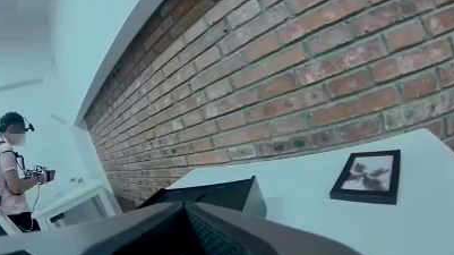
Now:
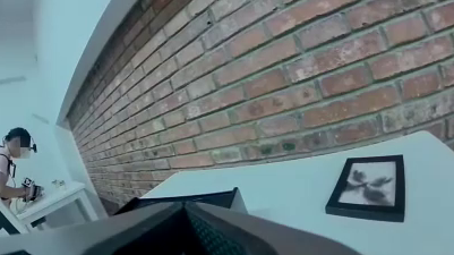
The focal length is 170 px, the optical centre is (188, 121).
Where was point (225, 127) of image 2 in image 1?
[241, 126]
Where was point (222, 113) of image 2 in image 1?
[238, 114]
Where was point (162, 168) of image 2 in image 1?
[180, 165]
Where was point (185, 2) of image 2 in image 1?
[202, 12]
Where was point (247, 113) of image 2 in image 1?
[261, 113]
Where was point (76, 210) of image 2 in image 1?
[92, 207]
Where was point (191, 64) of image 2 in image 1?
[209, 68]
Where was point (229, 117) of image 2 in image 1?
[244, 117]
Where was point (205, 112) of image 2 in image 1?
[222, 113]
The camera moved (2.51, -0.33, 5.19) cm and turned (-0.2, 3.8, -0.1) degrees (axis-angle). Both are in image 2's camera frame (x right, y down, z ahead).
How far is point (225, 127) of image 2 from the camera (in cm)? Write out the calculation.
Same point in image 1: (241, 126)
Lens distortion: small
With the camera's turn undone = (241, 126) rotated by (0.2, -3.8, 0.1) degrees = (229, 125)
Parallax in x = 229 - 225 = 4 px, too small to triangulate
Estimated depth ~ 51.2 cm
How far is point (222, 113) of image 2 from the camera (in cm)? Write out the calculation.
Same point in image 1: (238, 114)
Lens distortion: small
With the camera's turn undone = (238, 114) rotated by (0.2, -3.8, 0.1) degrees = (226, 114)
Parallax in x = 226 - 222 = 4 px, too small to triangulate
Estimated depth ~ 50.6 cm
